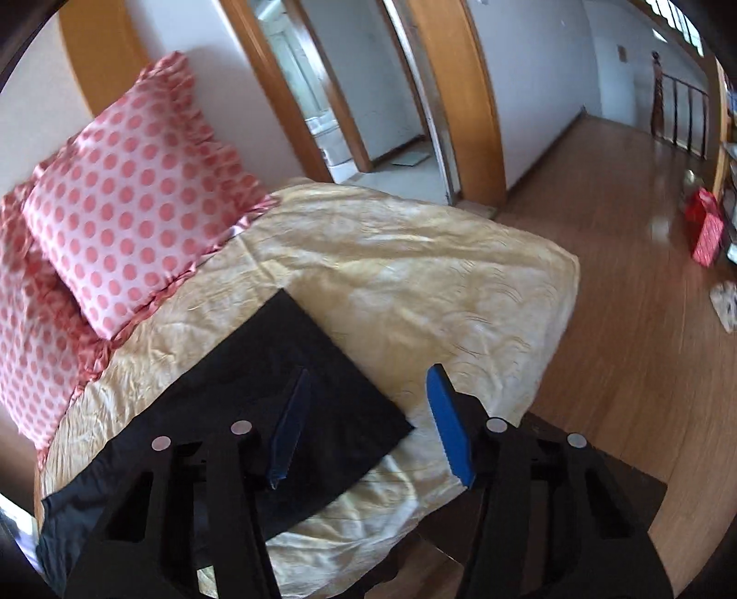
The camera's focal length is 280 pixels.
Looking through the camera, the spot at x=581, y=241 is about 1052 mm away.
Comparing how far the spot at x=523, y=372 and the spot at x=437, y=295 are from the camera, the nearer is the spot at x=523, y=372.
Of the two, the spot at x=292, y=482 and the spot at x=176, y=243, the one nearest the camera is the spot at x=292, y=482.
The distance from the camera to the spot at x=162, y=377 is 256 mm.
The z-distance from the camera to the spot at x=301, y=488 is 139 mm.
